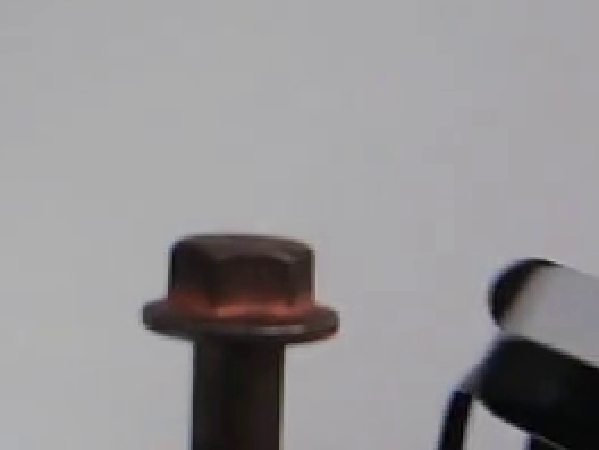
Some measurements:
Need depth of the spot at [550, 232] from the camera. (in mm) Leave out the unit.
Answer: 675
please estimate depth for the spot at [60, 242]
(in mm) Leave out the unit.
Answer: 756
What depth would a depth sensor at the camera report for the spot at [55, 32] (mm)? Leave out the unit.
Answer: 742
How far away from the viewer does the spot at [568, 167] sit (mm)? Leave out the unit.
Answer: 677
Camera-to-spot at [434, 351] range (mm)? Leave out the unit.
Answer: 704
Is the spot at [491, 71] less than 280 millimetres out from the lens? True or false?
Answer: false
